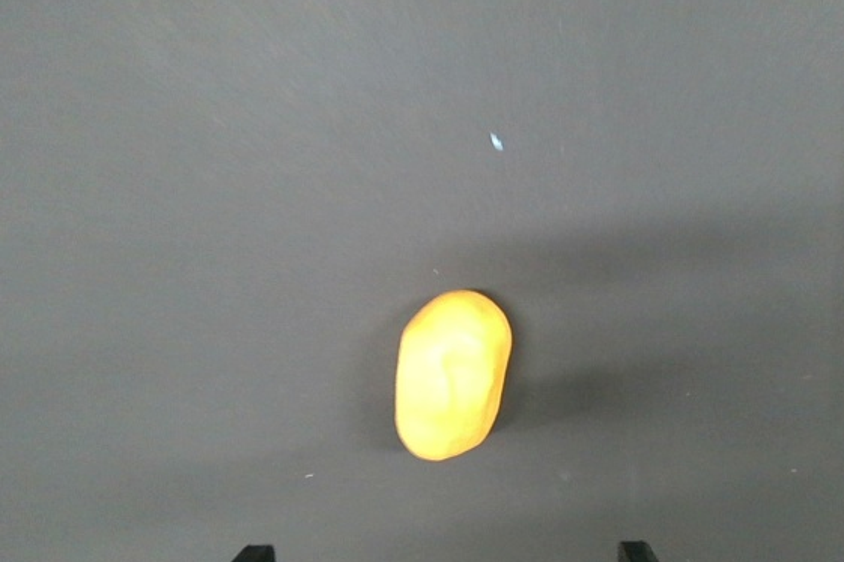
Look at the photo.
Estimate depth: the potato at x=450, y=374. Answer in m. 0.288 meters, roughly.
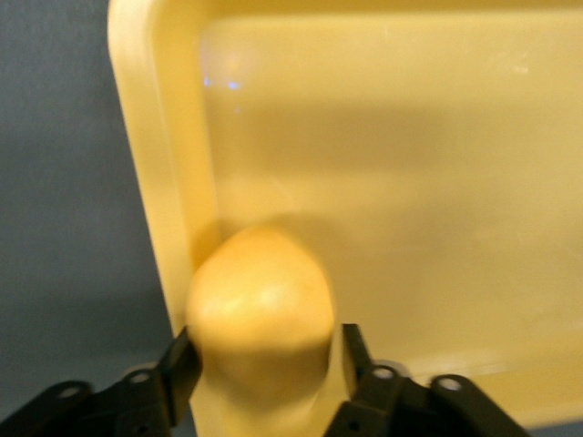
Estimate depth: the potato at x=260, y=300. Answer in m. 0.131 meters, roughly.
